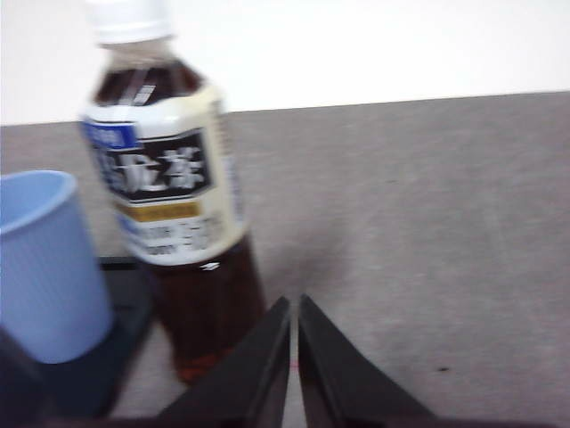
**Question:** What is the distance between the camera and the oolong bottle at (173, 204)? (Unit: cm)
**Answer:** 17.7 cm

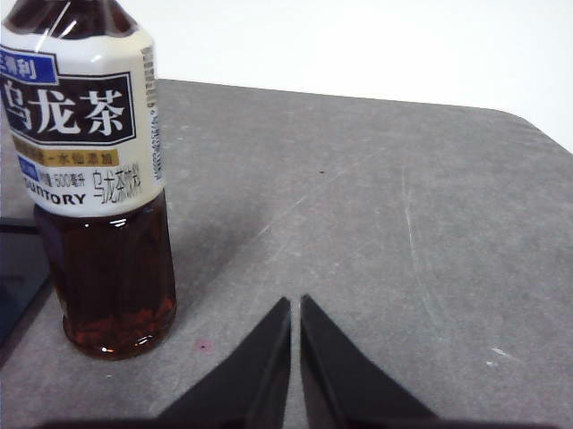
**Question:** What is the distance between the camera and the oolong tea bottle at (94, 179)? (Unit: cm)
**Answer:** 16.6 cm

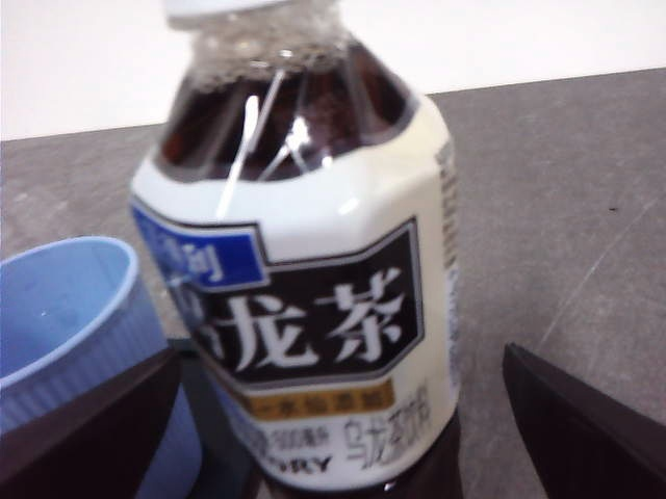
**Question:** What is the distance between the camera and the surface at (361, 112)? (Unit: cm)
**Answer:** 7.6 cm

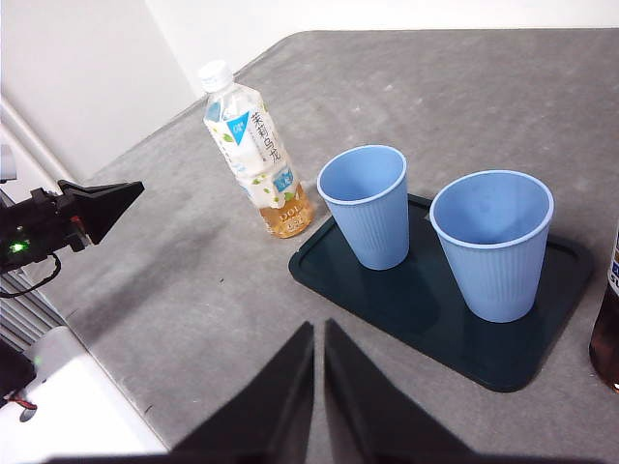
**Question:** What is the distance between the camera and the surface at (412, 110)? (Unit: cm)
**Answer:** 62.1 cm

